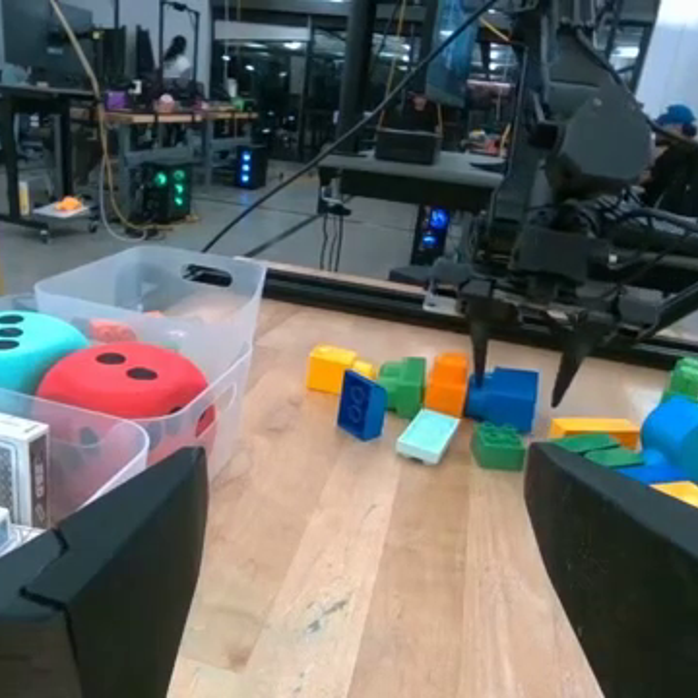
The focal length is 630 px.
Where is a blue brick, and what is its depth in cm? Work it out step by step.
Location: (503, 396)
Edges: (470, 393), (537, 402)
Size in the image = sqrt((537 - 470)^2 + (402 - 393)^2) = 68 px
Real size ≈ 5.4 cm
Distance = focal length * real size / size in the image = 630 * 5.4 / 68 = 50.0 cm
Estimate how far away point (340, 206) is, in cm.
129.5
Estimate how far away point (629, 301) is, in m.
0.51
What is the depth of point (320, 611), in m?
0.32
